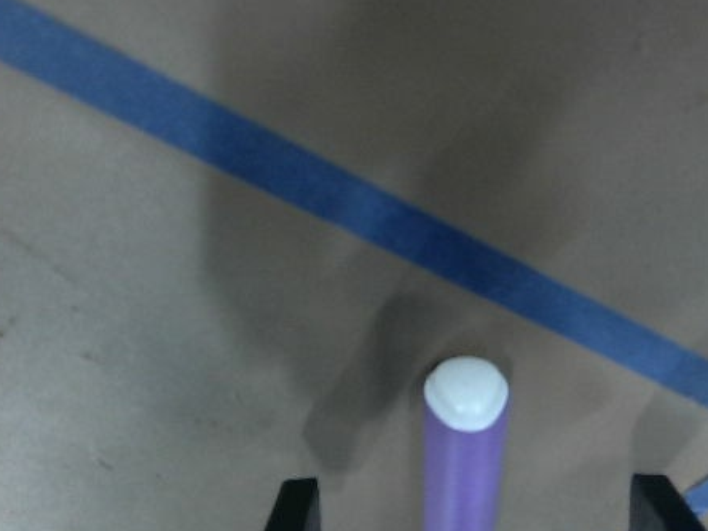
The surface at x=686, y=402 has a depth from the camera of 14.6 cm.
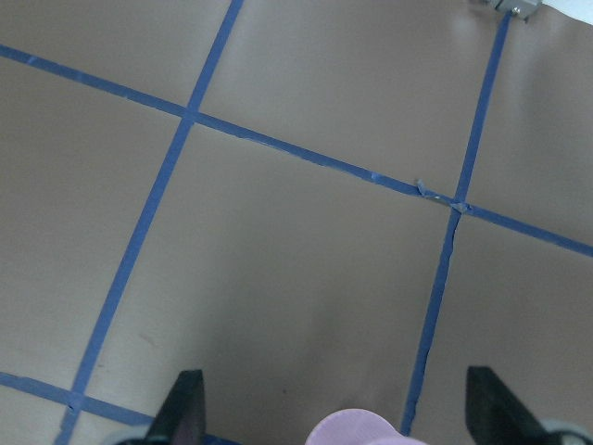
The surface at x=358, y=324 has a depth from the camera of 34.8 cm.
